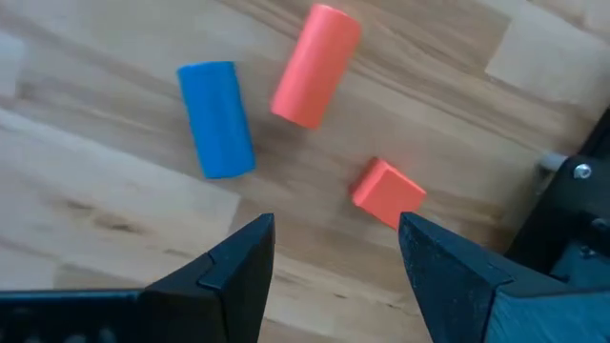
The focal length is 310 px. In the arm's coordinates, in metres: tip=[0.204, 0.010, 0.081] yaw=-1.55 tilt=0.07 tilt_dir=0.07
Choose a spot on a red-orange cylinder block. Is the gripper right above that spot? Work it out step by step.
Red-orange cylinder block: pixel (329, 38)
Where the gripper would land: (327, 157)
Gap right in the image ≈ -0.002 m
Gap up in the image ≈ 0.070 m
Image right, in the arm's axes = (cos(yaw), sin(yaw)) = (cos(-1.55), sin(-1.55)) = (0.021, -1.000)
Image up, in the arm's axes = (-sin(yaw), cos(yaw)) = (1.000, 0.021)
Move = gap right × image right + gap up × image up = -0.002 × (0.021, -1.000) + 0.070 × (1.000, 0.021) = (0.070, 0.003) m
New position = tip + move = (0.204, 0.010) + (0.070, 0.003) = (0.274, 0.013) m
Length of the move = √(0.070² + 0.003²) = 0.070 m
Lined up (within 0.02 m)? 0.070 ≥ 0.02, so no
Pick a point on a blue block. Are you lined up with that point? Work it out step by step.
Blue block: pixel (208, 77)
Where the gripper would land: (327, 157)
Gap right in the image ≈ -0.066 m
Gap up in the image ≈ 0.050 m
Image right, in the arm's axes = (cos(yaw), sin(yaw)) = (cos(-1.55), sin(-1.55)) = (0.021, -1.000)
Image up, in the arm's axes = (-sin(yaw), cos(yaw)) = (1.000, 0.021)
Move = gap right × image right + gap up × image up = -0.066 × (0.021, -1.000) + 0.050 × (1.000, 0.021) = (0.049, 0.067) m
New position = tip + move = (0.204, 0.010) + (0.049, 0.067) = (0.253, 0.077) m
Length of the move = √(0.049² + 0.067²) = 0.083 m
Lined up (within 0.02 m)? 0.083 ≥ 0.02, so no
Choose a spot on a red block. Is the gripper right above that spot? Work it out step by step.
Red block: pixel (388, 195)
Where the gripper would land: (327, 157)
Gap right in the image ≈ 0.035 m
Gap up in the image ≈ -0.017 m
Image right, in the arm's axes = (cos(yaw), sin(yaw)) = (cos(-1.55), sin(-1.55)) = (0.021, -1.000)
Image up, in the arm's axes = (-sin(yaw), cos(yaw)) = (1.000, 0.021)
Move = gap right × image right + gap up × image up = 0.035 × (0.021, -1.000) + (-0.017) × (1.000, 0.021) = (-0.016, -0.035) m
New position = tip + move = (0.204, 0.010) + (-0.016, -0.035) = (0.188, -0.025) m
Length of the move = √((-0.016)² + (-0.035)²) = 0.038 m
Lined up (within 0.02 m)? 0.038 ≥ 0.02, so no
